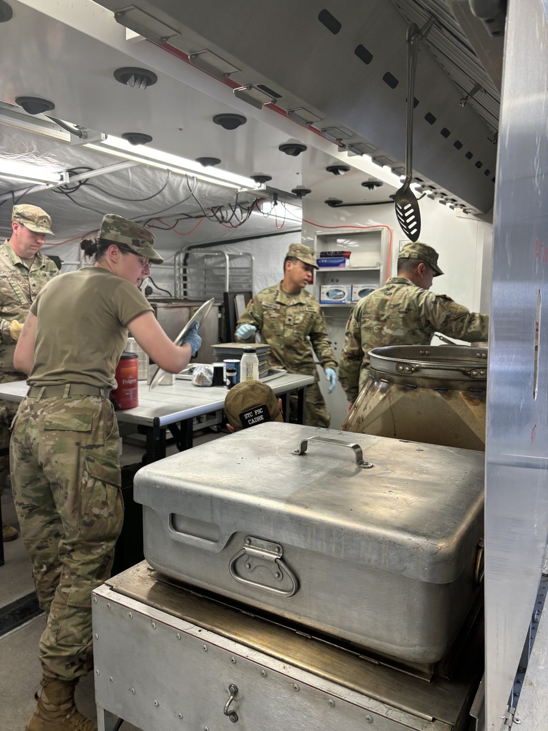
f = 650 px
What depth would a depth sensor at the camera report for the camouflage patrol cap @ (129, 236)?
approximately 217 centimeters
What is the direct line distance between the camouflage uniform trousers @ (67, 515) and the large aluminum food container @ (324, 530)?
approximately 120 centimeters
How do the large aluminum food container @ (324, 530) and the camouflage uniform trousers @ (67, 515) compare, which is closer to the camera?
the large aluminum food container
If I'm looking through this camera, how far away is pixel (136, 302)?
approximately 209 centimeters
